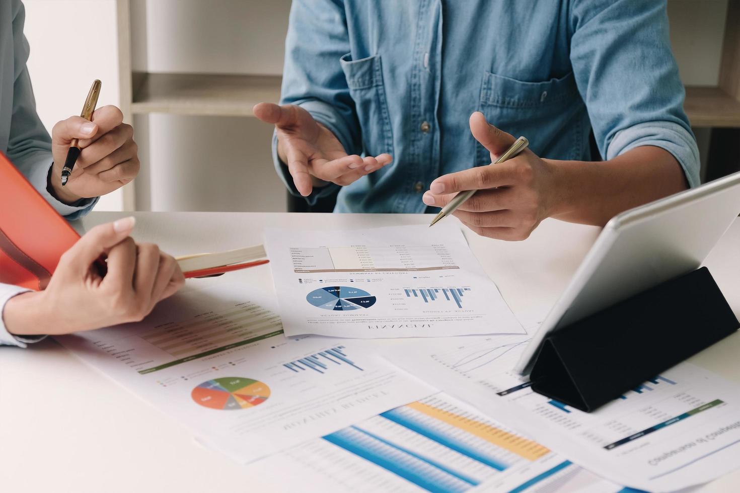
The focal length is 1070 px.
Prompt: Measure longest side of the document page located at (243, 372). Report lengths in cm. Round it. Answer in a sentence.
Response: Lengthwise, the document page located at (243, 372) comes in at around 27cm.

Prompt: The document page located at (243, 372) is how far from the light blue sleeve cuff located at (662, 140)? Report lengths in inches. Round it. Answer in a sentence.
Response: The 3D distance between the light blue sleeve cuff located at (662, 140) and the document page located at (243, 372) comes to 22in.

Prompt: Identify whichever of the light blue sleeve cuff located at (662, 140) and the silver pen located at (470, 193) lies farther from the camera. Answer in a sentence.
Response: When the light blue sleeve cuff located at (662, 140) and the silver pen located at (470, 193) are compared by camera distance, the farther is the light blue sleeve cuff.

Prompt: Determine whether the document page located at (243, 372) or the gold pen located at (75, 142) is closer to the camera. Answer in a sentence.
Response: The nearer to the camera, of the document page located at (243, 372) and the gold pen located at (75, 142), is the document page.

